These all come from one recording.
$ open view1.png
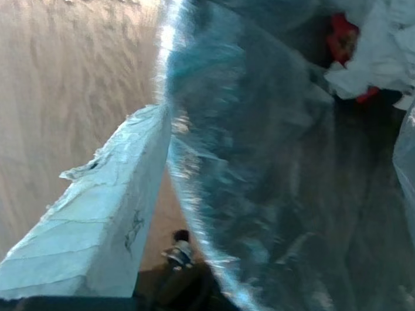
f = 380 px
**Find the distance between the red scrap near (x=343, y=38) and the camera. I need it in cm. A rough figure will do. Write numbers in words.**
Thirty centimetres

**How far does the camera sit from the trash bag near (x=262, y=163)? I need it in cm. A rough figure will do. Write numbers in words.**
Seventeen centimetres

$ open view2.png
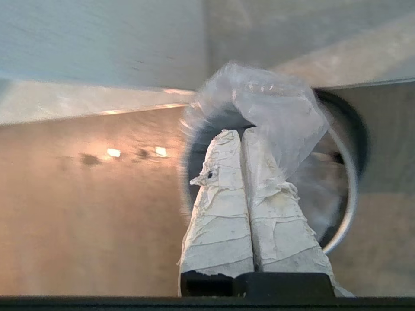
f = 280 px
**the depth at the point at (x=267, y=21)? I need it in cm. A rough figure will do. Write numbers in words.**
Fifty-seven centimetres

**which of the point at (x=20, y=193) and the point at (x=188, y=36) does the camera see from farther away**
The point at (x=20, y=193)

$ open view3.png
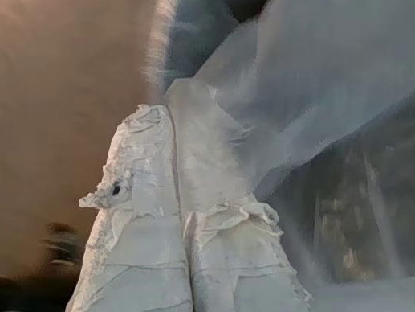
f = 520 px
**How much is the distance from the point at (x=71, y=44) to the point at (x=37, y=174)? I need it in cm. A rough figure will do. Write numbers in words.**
Eighteen centimetres

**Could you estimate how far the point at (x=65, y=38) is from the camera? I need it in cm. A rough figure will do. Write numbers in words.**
Fifty-seven centimetres

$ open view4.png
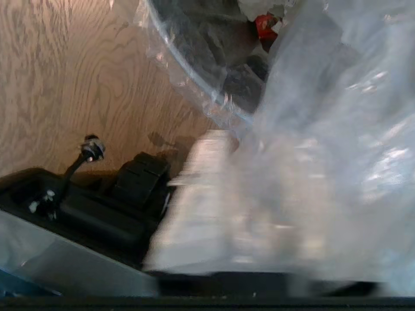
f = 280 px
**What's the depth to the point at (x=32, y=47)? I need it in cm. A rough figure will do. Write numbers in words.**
Fifty centimetres

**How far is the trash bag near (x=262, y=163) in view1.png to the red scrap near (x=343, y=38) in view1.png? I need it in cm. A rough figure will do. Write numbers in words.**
Nineteen centimetres

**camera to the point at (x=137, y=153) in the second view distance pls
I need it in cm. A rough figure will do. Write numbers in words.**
Seventy-eight centimetres

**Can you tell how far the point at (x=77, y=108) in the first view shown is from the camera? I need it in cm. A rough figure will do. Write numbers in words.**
Sixty-two centimetres

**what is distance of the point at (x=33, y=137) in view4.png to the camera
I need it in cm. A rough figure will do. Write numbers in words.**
Fifty-seven centimetres

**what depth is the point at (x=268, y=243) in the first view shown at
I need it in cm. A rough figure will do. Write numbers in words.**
Seventeen centimetres

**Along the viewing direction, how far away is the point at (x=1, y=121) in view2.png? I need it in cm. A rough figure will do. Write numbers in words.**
One hundred ten centimetres

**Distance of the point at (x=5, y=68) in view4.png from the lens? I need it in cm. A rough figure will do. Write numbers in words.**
Fifty-two centimetres

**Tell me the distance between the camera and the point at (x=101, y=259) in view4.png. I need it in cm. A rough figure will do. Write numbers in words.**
Twenty-nine centimetres

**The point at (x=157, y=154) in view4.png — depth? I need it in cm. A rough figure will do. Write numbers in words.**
Fifty-two centimetres

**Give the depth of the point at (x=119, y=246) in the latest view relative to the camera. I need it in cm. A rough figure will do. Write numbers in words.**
Thirty-one centimetres

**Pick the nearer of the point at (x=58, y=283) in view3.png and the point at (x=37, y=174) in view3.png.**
The point at (x=58, y=283) in view3.png

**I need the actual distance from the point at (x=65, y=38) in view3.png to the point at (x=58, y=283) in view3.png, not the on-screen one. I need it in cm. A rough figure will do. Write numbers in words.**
Twenty-seven centimetres

